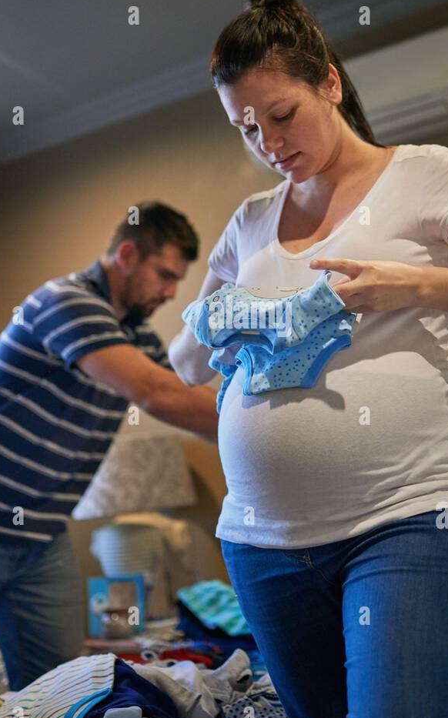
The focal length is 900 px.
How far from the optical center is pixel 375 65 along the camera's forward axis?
2.85 meters

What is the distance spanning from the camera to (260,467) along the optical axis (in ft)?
3.64

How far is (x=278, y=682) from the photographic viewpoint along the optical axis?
1141mm

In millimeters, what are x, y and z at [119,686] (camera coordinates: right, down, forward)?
(-152, 478, 1327)

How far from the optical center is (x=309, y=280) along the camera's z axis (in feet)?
3.80

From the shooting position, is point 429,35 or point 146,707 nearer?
point 146,707

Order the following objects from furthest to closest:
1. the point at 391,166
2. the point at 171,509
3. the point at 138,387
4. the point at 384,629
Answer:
the point at 171,509 > the point at 138,387 > the point at 391,166 > the point at 384,629

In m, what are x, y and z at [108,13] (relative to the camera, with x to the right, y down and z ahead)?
(-0.35, -1.04, 2.73)

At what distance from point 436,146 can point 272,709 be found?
2.92 ft

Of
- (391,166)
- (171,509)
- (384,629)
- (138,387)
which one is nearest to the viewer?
(384,629)

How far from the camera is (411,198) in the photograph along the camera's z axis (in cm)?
111

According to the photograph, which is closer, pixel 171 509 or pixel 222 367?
pixel 222 367

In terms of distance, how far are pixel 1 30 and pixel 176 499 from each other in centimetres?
162

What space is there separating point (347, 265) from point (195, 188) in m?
2.12

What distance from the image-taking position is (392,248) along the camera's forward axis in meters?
1.11

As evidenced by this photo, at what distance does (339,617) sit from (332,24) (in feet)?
7.44

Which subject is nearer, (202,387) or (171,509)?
(202,387)

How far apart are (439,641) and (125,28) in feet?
7.56

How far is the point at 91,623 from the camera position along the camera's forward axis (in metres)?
3.10

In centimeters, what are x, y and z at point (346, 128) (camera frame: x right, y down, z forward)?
(17, -32, 125)

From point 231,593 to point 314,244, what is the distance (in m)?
1.31

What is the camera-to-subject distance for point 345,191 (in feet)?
3.96

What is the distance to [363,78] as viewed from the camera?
2865 mm
